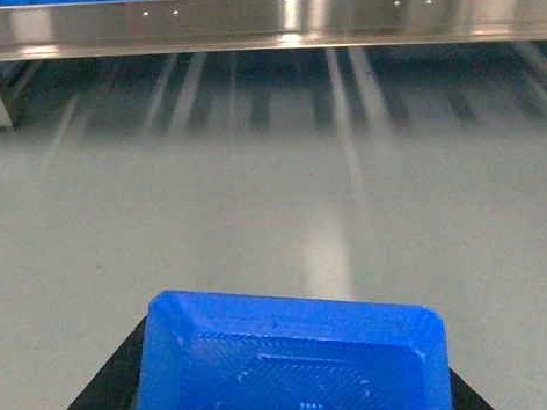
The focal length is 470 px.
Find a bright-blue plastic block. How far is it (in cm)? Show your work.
Position in the image: (261, 387)
Edge pixels: (140, 385), (449, 385)
Span in pixels = 449 − 140 = 309 px
Actual span ≈ 4.4 cm
Distance from the camera = focal length × actual span / span in pixels = 470 × 4.4 / 309 = 6.7 cm
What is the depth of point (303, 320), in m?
0.067
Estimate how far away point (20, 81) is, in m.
1.389
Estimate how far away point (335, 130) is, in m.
1.198
